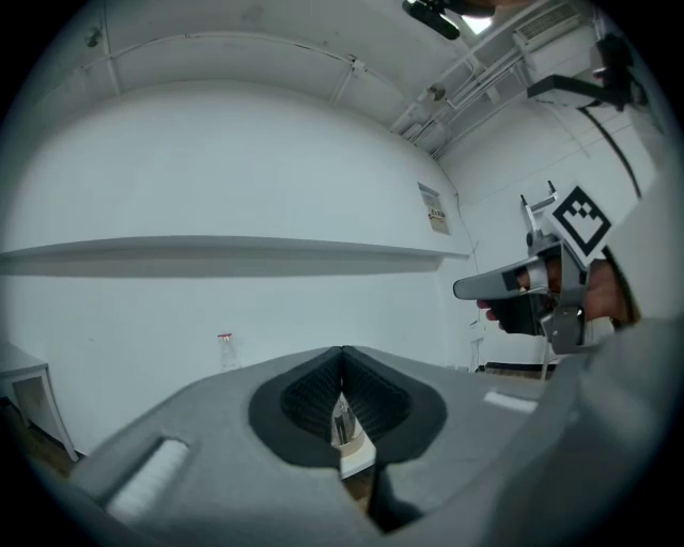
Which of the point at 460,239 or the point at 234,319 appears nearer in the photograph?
the point at 234,319

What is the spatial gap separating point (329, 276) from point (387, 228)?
1.607 feet

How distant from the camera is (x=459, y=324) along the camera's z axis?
1.479m

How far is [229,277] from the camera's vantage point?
2.211 ft

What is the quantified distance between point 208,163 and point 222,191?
20.8 centimetres

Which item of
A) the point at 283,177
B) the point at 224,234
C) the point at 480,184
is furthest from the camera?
the point at 480,184

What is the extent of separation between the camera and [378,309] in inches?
40.62

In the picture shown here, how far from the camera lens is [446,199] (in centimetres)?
168.5

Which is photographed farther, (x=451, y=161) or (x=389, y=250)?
(x=451, y=161)

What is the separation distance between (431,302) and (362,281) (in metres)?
0.750

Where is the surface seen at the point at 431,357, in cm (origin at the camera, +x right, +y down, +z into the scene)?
(75.6, 73.7, 118.6)

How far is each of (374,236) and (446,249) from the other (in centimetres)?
87.6

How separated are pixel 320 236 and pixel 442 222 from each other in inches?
56.17

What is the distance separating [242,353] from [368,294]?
2.544ft

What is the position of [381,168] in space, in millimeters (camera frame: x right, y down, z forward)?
(310, -844, 1164)

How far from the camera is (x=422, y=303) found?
125.0cm

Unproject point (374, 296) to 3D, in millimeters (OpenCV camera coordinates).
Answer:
(208, 164, 1039)

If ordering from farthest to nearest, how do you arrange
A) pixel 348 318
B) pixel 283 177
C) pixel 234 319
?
pixel 348 318, pixel 283 177, pixel 234 319

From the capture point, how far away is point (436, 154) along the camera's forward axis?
1.894 m

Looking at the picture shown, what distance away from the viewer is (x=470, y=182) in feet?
5.393

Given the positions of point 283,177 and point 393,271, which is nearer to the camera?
point 283,177

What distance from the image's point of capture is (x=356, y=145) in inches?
43.37

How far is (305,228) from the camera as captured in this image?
741mm
